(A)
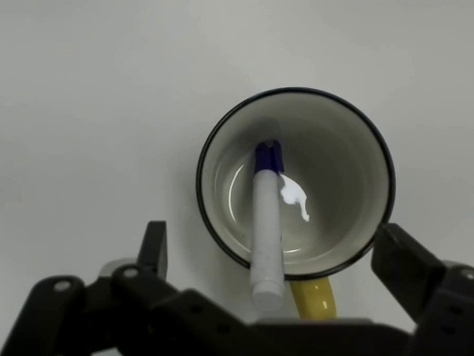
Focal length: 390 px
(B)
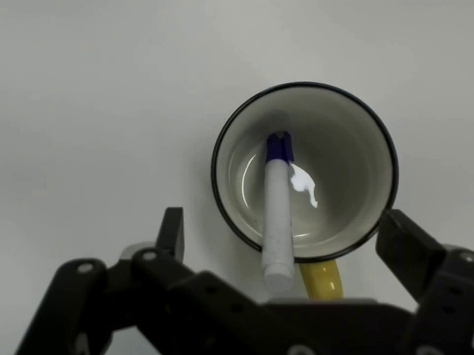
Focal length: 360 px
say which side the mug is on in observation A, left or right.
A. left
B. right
B.
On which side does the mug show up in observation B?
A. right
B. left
A.
